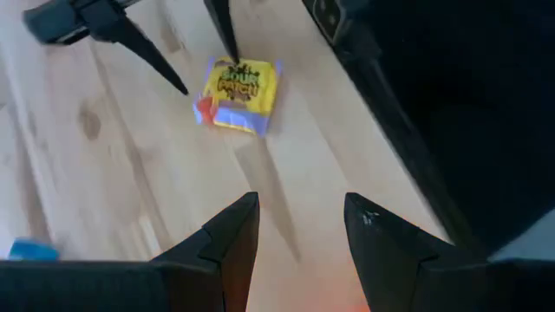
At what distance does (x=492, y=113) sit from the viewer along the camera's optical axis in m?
0.263

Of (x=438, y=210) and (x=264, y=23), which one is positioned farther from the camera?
(x=264, y=23)

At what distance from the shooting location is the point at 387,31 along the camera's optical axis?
0.265 meters

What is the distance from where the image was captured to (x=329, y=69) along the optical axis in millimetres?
280

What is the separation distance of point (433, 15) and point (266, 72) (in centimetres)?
18.5

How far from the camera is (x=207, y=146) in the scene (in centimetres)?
26.7

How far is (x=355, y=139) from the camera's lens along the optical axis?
0.262 m

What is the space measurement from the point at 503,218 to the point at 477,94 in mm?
118

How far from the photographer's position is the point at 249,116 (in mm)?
257

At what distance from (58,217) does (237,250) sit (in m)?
0.272

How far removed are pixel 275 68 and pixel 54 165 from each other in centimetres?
23.5

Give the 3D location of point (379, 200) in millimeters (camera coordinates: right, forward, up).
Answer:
(89, 248, -38)

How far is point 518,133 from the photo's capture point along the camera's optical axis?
0.844 ft

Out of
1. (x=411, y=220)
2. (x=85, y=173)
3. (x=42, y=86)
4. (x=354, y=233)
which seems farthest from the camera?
(x=42, y=86)

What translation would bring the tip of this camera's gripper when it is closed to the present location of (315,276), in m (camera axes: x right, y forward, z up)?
(0.020, 0.127, -0.080)

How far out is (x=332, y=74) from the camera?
0.914 ft

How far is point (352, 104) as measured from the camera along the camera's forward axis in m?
0.271

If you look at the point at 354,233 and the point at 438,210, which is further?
the point at 438,210

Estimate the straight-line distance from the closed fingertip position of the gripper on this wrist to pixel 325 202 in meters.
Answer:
0.145

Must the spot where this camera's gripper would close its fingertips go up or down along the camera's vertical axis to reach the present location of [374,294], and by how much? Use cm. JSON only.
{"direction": "down", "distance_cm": 2.0}

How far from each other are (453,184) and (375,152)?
74mm

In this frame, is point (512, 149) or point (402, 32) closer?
point (512, 149)

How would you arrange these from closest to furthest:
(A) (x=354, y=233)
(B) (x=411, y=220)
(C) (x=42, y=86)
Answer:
(A) (x=354, y=233) < (B) (x=411, y=220) < (C) (x=42, y=86)

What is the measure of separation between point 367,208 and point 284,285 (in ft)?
0.574

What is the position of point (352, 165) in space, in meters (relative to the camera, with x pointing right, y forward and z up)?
(0.067, 0.257, -0.007)

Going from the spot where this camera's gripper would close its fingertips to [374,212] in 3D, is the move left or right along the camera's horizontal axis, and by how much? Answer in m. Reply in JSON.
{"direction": "right", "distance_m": 0.018}

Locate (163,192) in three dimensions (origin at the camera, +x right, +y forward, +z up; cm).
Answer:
(-10.7, 25.8, -3.2)
